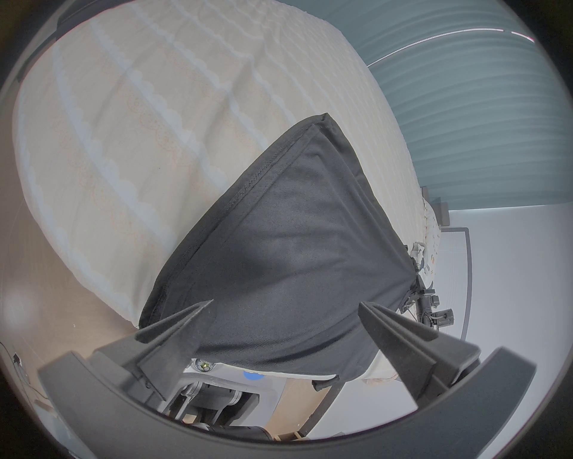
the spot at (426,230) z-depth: 98.0 cm
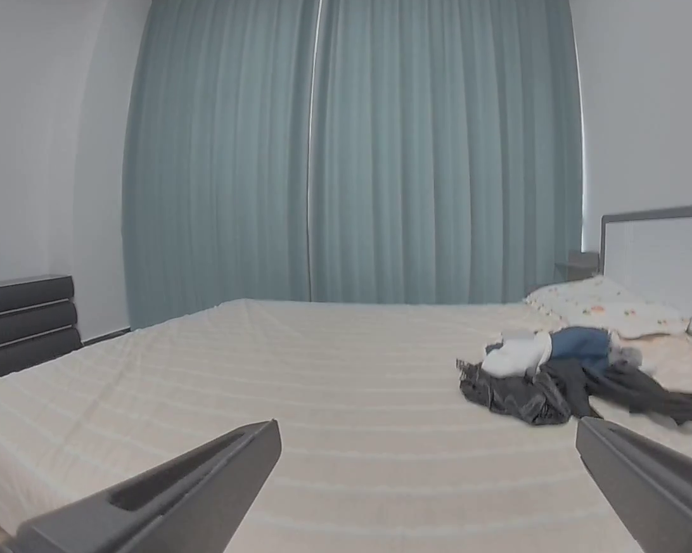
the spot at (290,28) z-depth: 195.8 cm
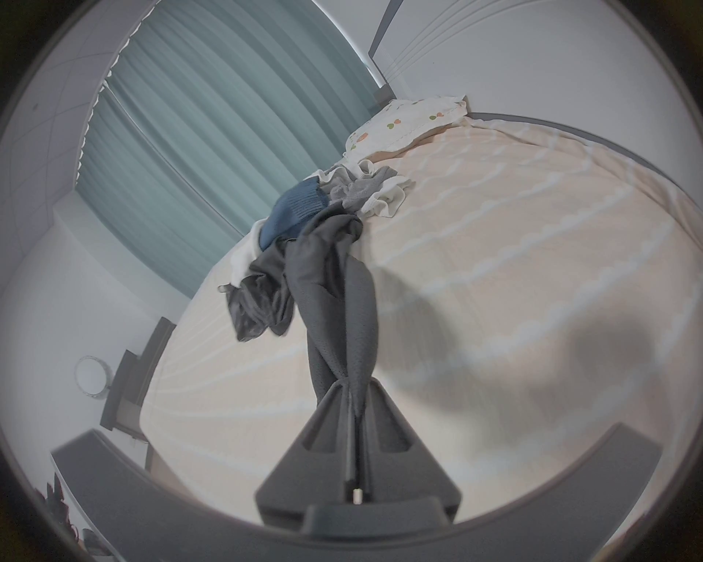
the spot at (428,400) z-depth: 12.4 cm
